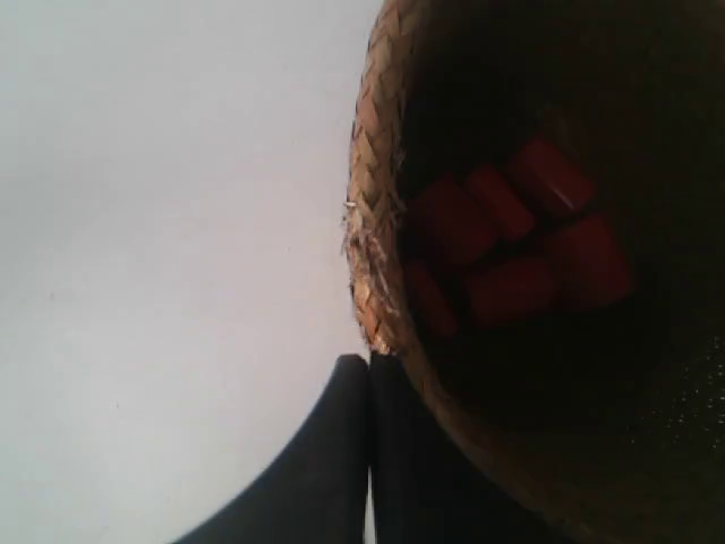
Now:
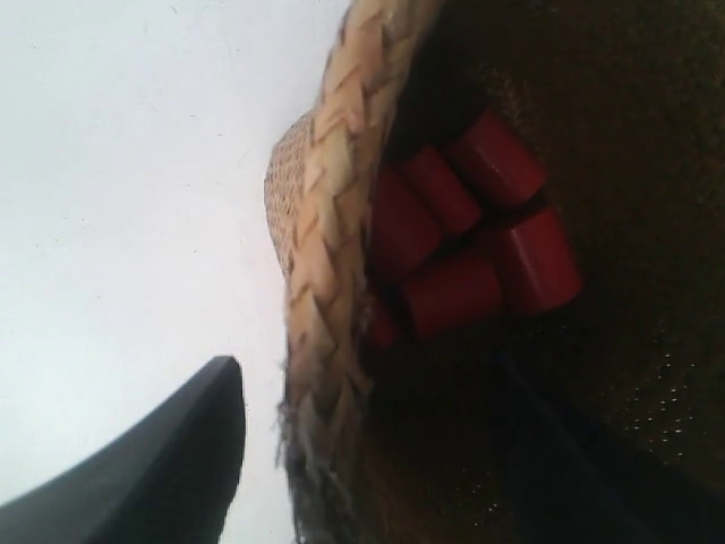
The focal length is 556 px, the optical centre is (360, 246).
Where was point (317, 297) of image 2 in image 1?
[367, 132]
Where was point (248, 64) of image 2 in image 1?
[337, 102]
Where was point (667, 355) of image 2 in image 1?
[714, 339]
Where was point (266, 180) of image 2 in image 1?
[348, 191]
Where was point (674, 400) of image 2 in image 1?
[720, 376]
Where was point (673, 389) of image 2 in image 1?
[719, 367]
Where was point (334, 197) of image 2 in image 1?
[380, 75]
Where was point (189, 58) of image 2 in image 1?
[292, 99]
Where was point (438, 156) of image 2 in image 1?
[496, 173]
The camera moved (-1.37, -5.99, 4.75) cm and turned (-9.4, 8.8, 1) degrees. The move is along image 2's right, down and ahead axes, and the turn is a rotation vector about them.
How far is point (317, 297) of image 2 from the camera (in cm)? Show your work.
In image 1: (367, 132)
Lens distortion: small
Corrected for the turn = (367, 132) rotated by (9.4, -8.8, -1) degrees = (276, 31)
Shift in y = 31 - 297 = -266 px
Pixels from centre = 31 - 246 = -215 px
Depth = (focal length * move down - pixels from centre * move ahead) / shift = (556 * (-5.99) - (-215) * 4.75) / (-266) = (-3330.44 - (-1021.25)) / (-266) = -2309.19 / (-266) = 8.7 cm
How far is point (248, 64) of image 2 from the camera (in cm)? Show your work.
In image 1: (337, 102)
Lens distortion: small
Corrected for the turn = (337, 102) rotated by (9.4, -8.8, -1) degrees = (242, -3)
Shift in y = -3 - 64 = -67 px
Pixels from centre = -3 - 246 = -249 px
Depth = (focal length * move down - pixels from centre * move ahead) / shift = (556 * (-5.99) - (-249) * 4.75) / (-67) = (-3330.44 - (-1182.75)) / (-67) = -2147.69 / (-67) = 32.1 cm
